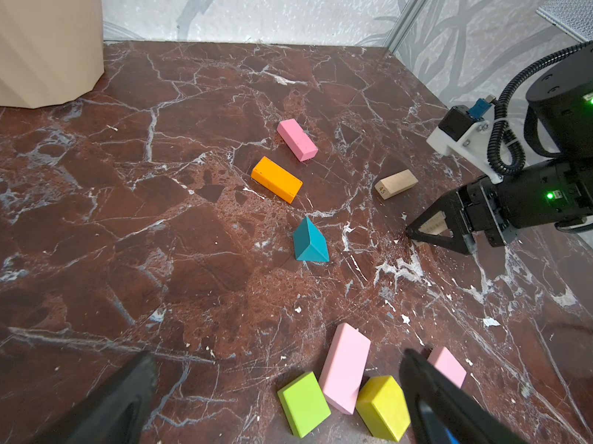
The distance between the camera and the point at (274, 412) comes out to 0.195m.
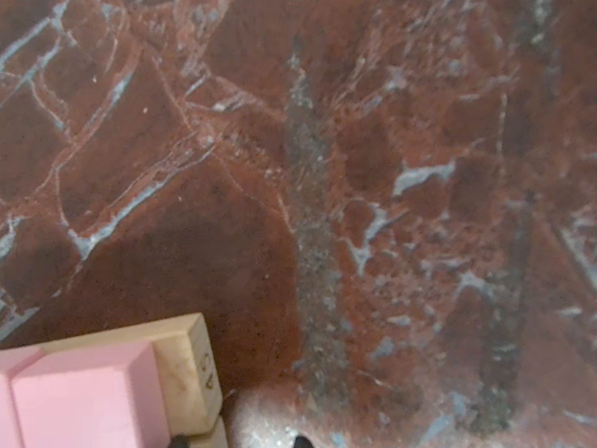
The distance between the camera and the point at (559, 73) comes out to 0.105m.
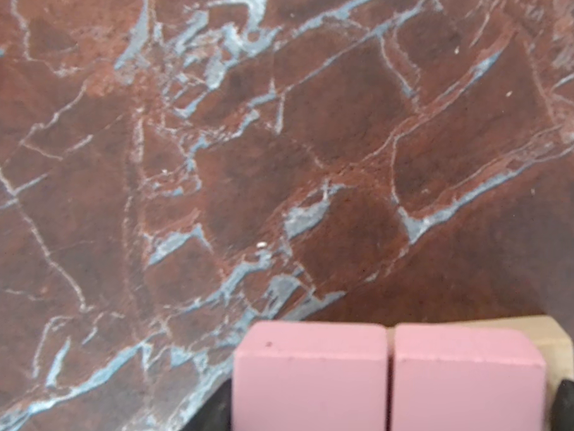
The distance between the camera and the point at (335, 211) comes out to 0.112m.
